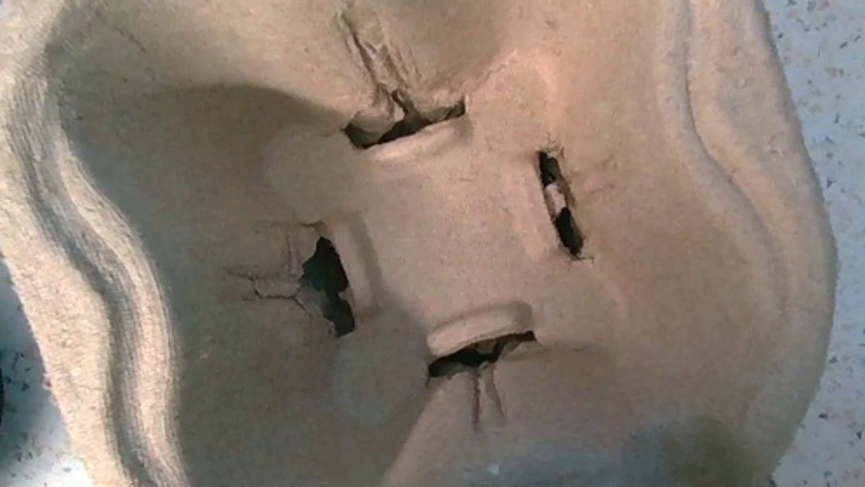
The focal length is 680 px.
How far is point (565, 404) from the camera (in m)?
0.108
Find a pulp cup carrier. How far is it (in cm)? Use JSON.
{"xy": [492, 157], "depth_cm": 13.6}
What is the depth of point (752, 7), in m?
0.098
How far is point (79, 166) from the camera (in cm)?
9.4
